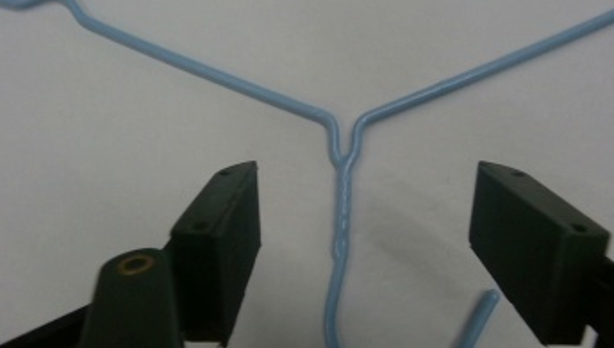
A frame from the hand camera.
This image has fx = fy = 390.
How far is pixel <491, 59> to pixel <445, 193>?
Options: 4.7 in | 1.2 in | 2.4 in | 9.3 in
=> 2.4 in
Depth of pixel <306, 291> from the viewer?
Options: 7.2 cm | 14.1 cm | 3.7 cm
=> 14.1 cm
